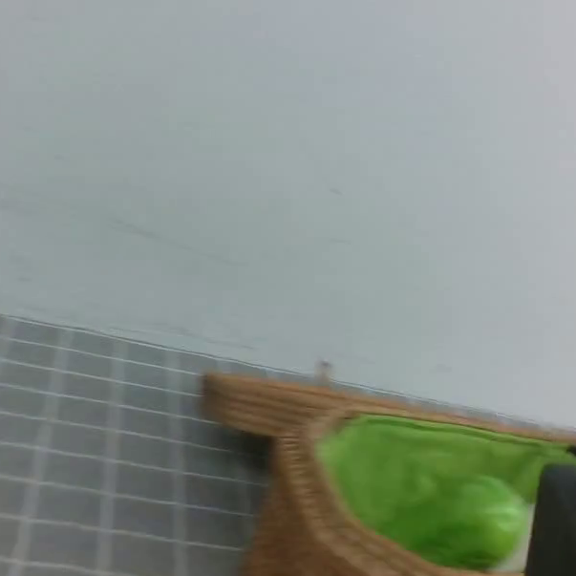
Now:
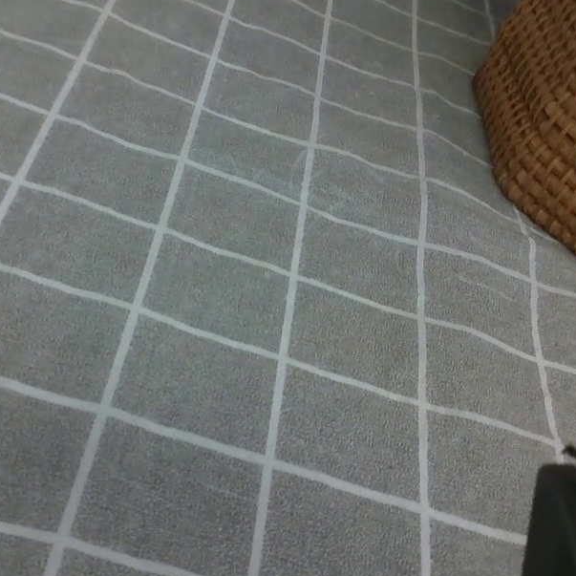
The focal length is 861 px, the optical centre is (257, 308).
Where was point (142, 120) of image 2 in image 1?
out of view
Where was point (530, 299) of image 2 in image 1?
out of view
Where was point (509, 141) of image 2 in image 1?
out of view
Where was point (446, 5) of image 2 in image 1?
[209, 515]
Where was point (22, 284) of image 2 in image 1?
out of view
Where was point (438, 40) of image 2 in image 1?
[203, 561]
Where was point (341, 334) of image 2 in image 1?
out of view
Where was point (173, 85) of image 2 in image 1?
out of view
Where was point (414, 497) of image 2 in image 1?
out of view
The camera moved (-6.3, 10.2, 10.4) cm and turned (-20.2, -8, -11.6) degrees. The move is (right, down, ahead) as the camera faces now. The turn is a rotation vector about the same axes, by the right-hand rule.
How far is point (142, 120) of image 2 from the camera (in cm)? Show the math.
In image 1: out of view, so can't triangulate
Depth by eye ≈ 31.8 cm
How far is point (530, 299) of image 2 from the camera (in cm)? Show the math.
In image 1: out of view, so can't triangulate
Depth by eye ≈ 32.4 cm
